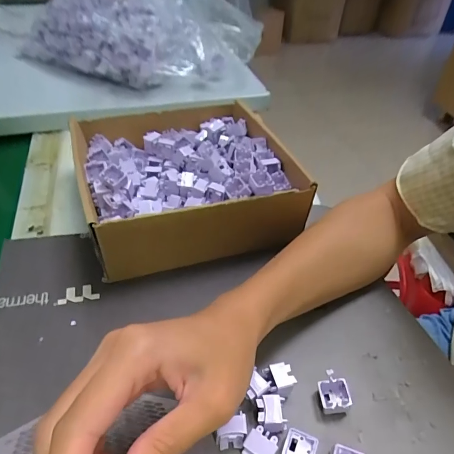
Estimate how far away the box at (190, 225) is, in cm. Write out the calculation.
Endpoints: (88, 230), (315, 182)
Actual size ≈ 25.3 cm
Size in the image = sqrt((315 - 88)^2 + (230 - 182)^2) = 232 px
Focal length ≈ 370 px
Depth = focal length * actual size / size in the image = 370 * 25.3 / 232 = 40.3 cm
